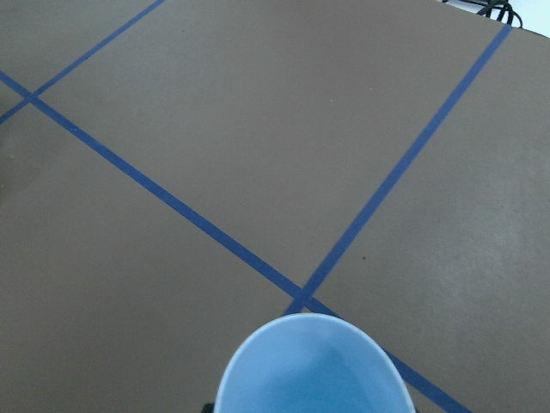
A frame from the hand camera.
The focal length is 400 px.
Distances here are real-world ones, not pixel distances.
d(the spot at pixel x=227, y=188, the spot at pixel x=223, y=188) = 4 mm
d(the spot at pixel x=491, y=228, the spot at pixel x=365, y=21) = 276 mm
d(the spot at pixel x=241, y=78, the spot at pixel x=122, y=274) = 236 mm
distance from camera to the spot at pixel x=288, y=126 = 392 mm
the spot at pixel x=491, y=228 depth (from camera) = 323 mm
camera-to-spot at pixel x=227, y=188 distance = 362 mm
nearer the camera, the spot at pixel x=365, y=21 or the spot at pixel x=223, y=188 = The spot at pixel x=223, y=188
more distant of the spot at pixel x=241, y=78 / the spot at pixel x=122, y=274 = The spot at pixel x=241, y=78
